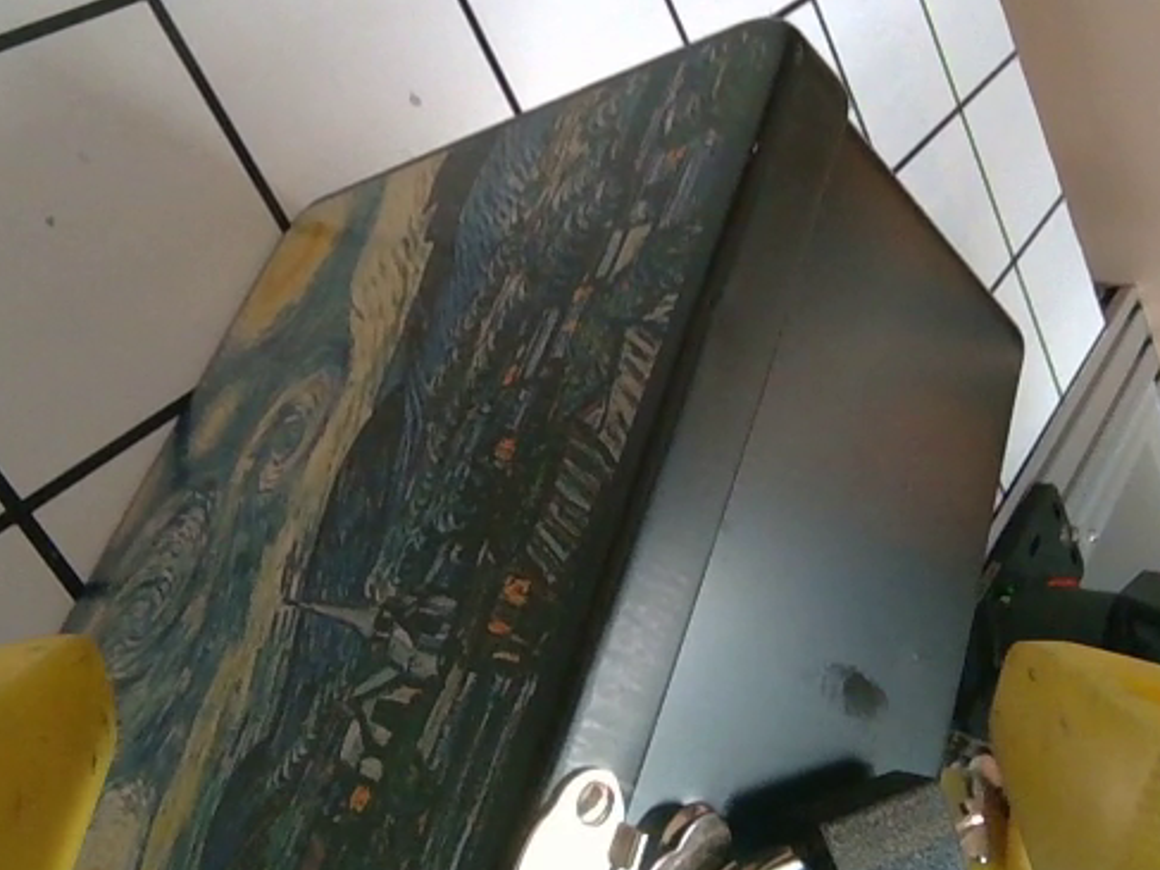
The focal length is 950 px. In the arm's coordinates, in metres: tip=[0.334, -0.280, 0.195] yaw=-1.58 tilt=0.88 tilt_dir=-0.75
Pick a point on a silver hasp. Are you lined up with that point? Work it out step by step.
Silver hasp: at (603, 844)
Going straight down, the gripper lands at: (78, 560)
Gap right in the picture ≈ 0.014 m
Gap up in the picture ≈ -0.020 m
Picture right, in the arm's axes = (cos(yaw), sin(yaw)) = (cos(-1.58), sin(-1.58)) = (-0.009, -1.000)
Picture up, in the arm's axes = (-sin(yaw), cos(yaw)) = (1.000, -0.009)
Move = gap right × picture right + gap up × picture up = 0.014 × (-0.009, -1.000) + (-0.020) × (1.000, -0.009) = (-0.020, -0.014) m
Goal = tip + move = (0.334, -0.280) + (-0.020, -0.014) = (0.314, -0.294) m
Distance to move = √((-0.020)² + (-0.014)²) = 0.024 m
Lined up (within 0.02 m)? 0.024 ≥ 0.02, so no
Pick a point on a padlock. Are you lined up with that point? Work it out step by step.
Padlock: at (894, 864)
Going straight down, the gripper lands at: (78, 560)
Gap right in the picture ≈ 0.061 m
Gap up in the picture ≈ -0.031 m
Picture right, in the arm's axes = (cos(yaw), sin(yaw)) = (cos(-1.58), sin(-1.58)) = (-0.009, -1.000)
Picture up, in the arm's axes = (-sin(yaw), cos(yaw)) = (1.000, -0.009)
Move = gap right × picture right + gap up × picture up = 0.061 × (-0.009, -1.000) + (-0.031) × (1.000, -0.009) = (-0.032, -0.061) m
Goal = tip + move = (0.334, -0.280) + (-0.032, -0.061) = (0.302, -0.341) m
Distance to move = √((-0.032)² + (-0.061)²) = 0.069 m
Lined up (within 0.02 m)? 0.069 ≥ 0.02, so no
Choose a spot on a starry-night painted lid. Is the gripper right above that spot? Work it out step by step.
Starry-night painted lid: at (425, 482)
Going straight down, the gripper lands at: (78, 560)
Gap right in the picture ≈ 0.019 m
Gap up in the picture ≈ 0.020 m
Picture right, in the arm's axes = (cos(yaw), sin(yaw)) = (cos(-1.58), sin(-1.58)) = (-0.009, -1.000)
Picture up, in the arm's axes = (-sin(yaw), cos(yaw)) = (1.000, -0.009)
Move = gap right × picture right + gap up × picture up = 0.019 × (-0.009, -1.000) + 0.020 × (1.000, -0.009) = (0.020, -0.019) m
Goal = tip + move = (0.334, -0.280) + (0.020, -0.019) = (0.354, -0.299) m
Distance to move = √(0.020² + (-0.019)²) = 0.028 m
Lined up (within 0.02 m)? 0.028 ≥ 0.02, so no
